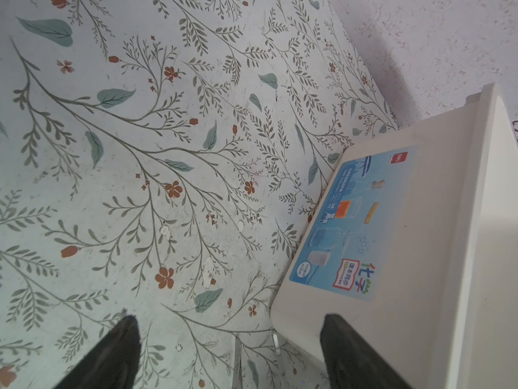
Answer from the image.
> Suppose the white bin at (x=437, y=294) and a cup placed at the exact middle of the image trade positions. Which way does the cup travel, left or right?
right
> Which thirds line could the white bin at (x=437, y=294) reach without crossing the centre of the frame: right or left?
right
